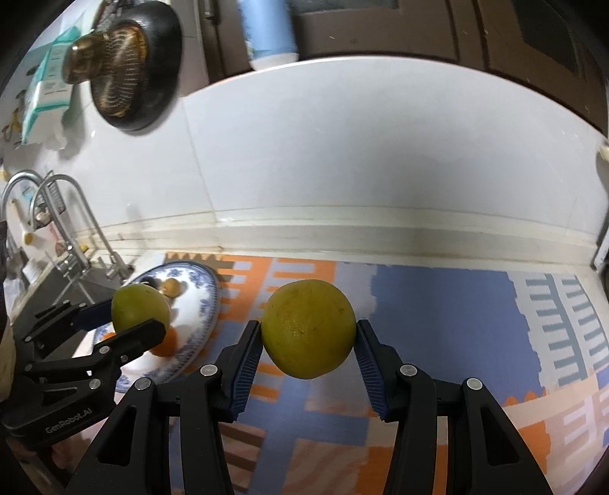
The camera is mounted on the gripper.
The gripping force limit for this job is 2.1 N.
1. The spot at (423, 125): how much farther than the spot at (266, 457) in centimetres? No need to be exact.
7 centimeters
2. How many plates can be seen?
One
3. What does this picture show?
A black gripper holds a round yellow-green fruit above a kitchen counter with a patterned mat, while another gripper holds a green fruit near a blue and white plate by the sink.
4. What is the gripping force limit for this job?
2.1 N
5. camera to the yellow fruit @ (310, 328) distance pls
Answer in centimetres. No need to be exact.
10 centimeters
